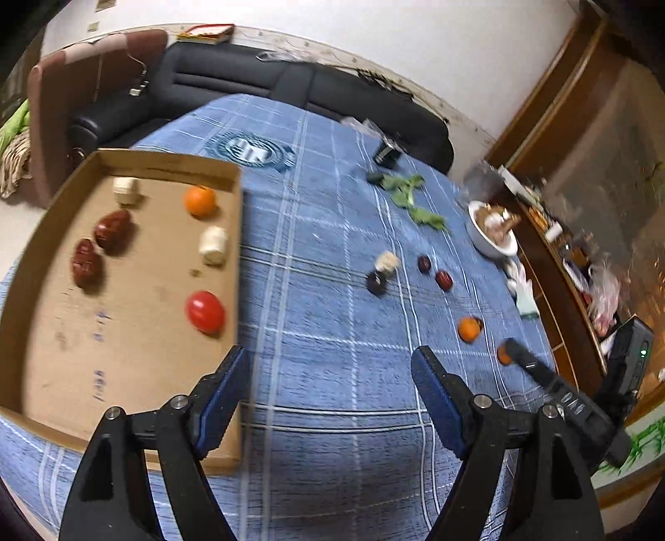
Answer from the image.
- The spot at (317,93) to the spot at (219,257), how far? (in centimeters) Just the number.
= 124.2
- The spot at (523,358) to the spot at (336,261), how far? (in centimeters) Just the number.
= 22.2
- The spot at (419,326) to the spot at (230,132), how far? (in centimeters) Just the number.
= 44.7
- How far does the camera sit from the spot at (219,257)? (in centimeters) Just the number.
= 21.2
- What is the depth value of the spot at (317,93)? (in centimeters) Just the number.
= 104.3
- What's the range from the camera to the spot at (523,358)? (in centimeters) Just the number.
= 16.2
